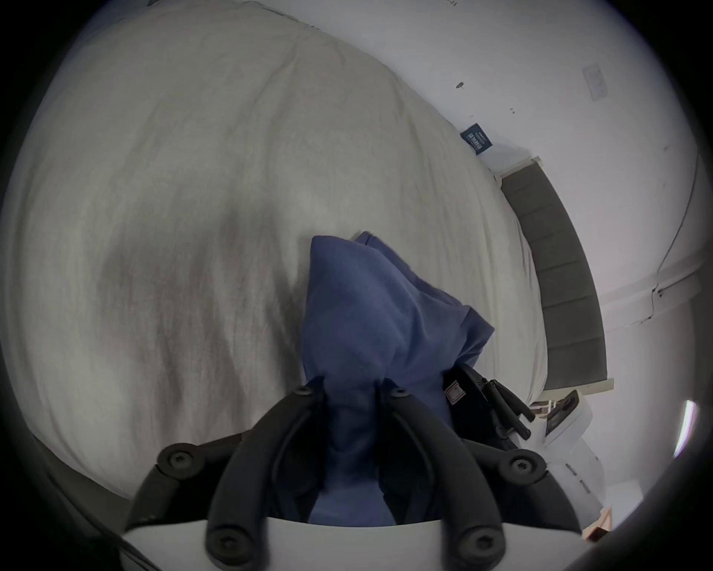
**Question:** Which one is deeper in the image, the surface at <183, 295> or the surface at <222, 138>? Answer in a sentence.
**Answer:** The surface at <222, 138> is farther.

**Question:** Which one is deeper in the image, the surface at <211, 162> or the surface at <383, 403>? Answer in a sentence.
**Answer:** The surface at <211, 162> is farther.

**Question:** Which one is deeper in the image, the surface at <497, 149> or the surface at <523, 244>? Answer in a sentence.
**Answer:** The surface at <497, 149> is farther.

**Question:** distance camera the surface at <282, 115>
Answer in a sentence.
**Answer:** It's 0.150 m away.

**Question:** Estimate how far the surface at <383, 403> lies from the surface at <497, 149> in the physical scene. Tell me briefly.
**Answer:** Around 1.392 m, point to point.

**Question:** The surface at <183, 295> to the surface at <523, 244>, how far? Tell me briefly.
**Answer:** ~1.021 m

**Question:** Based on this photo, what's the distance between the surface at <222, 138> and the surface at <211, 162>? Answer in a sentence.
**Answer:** The distance is about 0.027 m.

